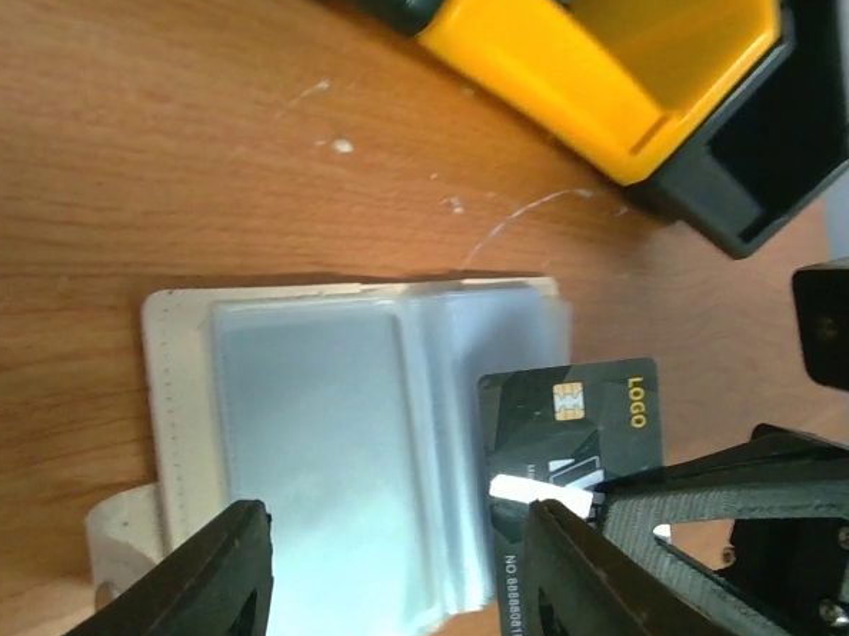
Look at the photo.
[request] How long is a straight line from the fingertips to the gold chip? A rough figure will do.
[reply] 9 centimeters
